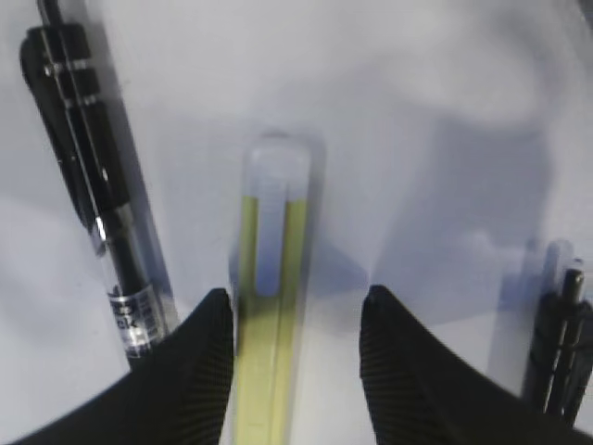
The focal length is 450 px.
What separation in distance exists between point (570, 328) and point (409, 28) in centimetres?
8.0

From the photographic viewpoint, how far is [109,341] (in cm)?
13.9

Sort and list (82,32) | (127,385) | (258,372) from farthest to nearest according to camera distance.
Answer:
(258,372)
(82,32)
(127,385)

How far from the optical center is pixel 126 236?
11.6cm

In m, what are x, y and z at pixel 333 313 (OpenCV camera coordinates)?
(0.010, 0.030, 0.126)

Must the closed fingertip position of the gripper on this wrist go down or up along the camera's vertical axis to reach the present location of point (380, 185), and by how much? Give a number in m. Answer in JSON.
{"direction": "up", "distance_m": 0.030}

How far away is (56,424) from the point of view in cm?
6.4

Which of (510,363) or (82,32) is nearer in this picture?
(82,32)

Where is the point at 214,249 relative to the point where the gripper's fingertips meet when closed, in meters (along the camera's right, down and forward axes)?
(-0.022, -0.013, 0.002)

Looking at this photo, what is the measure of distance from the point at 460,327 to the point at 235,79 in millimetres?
87

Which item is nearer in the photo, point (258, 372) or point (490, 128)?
point (490, 128)

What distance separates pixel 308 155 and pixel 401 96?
25 mm

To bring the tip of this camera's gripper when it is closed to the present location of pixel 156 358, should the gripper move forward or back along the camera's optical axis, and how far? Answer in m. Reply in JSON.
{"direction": "back", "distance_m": 0.038}

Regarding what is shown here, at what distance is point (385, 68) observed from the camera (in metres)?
0.101

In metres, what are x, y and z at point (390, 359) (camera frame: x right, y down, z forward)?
(0.018, 0.031, 0.091)

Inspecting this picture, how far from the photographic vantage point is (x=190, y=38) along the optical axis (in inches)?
4.06

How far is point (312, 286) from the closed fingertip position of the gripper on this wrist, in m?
0.007

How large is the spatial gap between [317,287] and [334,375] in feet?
0.098

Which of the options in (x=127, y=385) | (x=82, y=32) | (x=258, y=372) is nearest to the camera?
(x=127, y=385)

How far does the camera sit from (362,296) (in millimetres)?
123

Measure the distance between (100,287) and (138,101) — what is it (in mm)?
57

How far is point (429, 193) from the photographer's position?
110 mm

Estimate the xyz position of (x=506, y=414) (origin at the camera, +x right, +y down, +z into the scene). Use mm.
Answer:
(30, 30, 65)

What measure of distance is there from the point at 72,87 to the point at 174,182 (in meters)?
0.031

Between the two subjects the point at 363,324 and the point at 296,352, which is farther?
the point at 296,352

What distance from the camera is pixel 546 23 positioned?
0.094 m

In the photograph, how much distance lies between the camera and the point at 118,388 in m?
0.073
